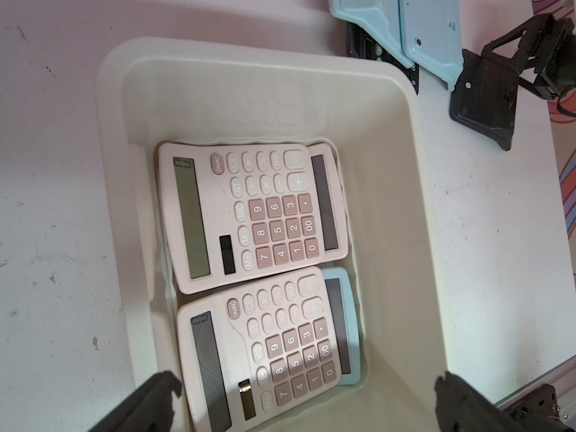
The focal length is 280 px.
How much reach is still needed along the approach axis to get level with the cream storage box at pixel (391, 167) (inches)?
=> 6.8in
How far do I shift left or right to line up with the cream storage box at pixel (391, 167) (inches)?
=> Right: 2.9in
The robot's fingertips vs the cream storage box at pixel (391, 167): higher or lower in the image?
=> Lower
